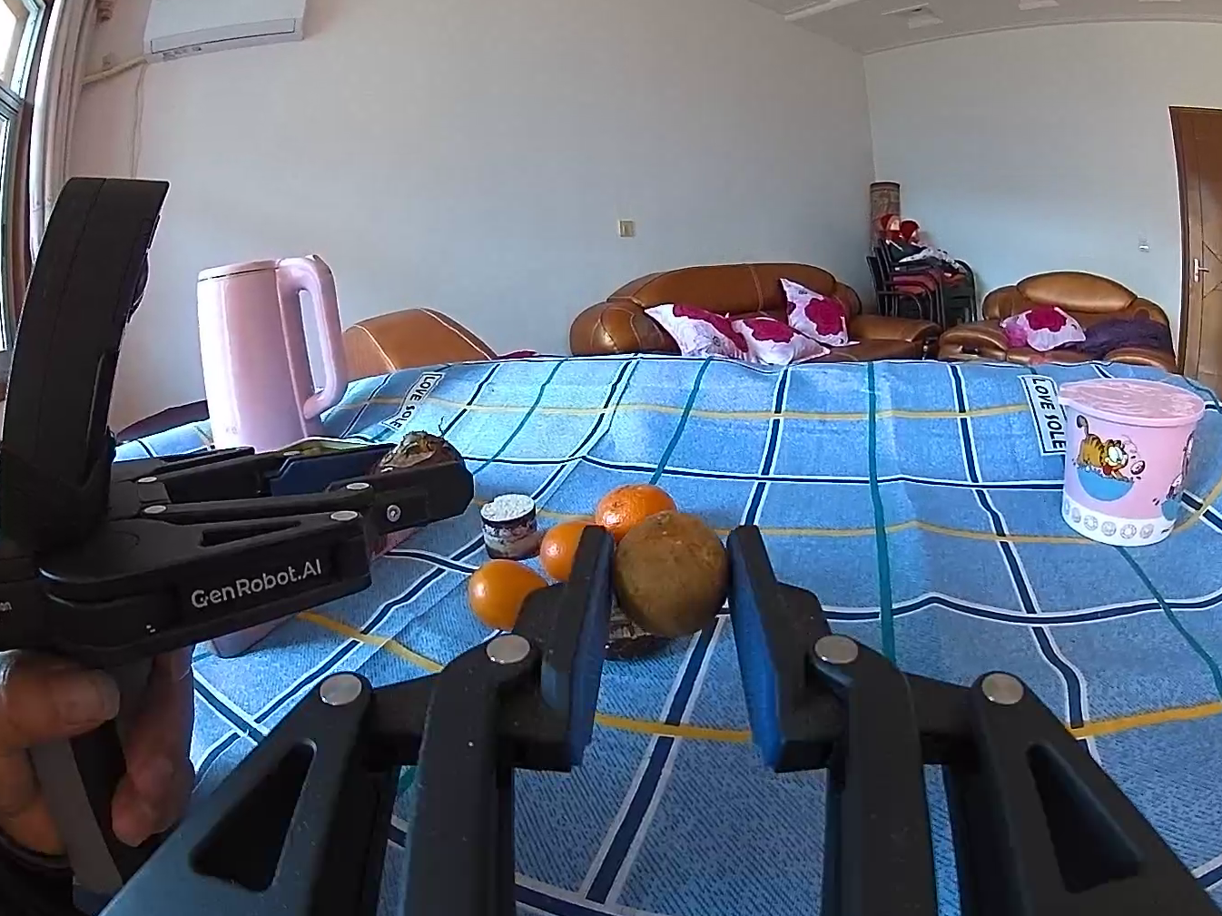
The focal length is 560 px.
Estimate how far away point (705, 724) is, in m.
0.17
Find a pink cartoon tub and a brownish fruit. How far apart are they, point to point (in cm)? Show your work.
Pink cartoon tub: pixel (1129, 429), depth ≈ 22.5 cm
Brownish fruit: pixel (670, 568), depth ≈ 10.6 cm
Gap across the image ≈ 25.3 cm
Depth gap = 22.5 - 10.6 = 11.9 cm
Total distance = √(gap across the image² + depth gap²) = √(25.3² + 11.9²) = 28.0 cm
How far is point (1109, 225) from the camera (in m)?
2.81
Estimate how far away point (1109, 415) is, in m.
0.23
